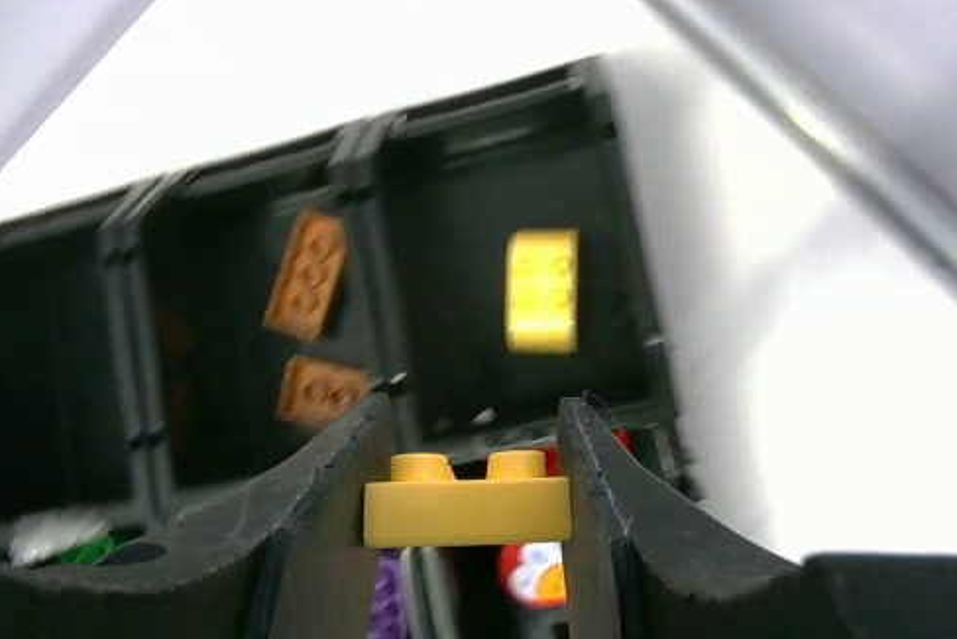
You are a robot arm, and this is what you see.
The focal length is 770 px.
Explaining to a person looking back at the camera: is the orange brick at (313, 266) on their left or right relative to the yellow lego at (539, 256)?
right
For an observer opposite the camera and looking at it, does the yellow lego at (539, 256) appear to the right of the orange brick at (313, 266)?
no
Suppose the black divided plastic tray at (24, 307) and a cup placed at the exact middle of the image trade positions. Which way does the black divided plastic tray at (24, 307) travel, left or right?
right
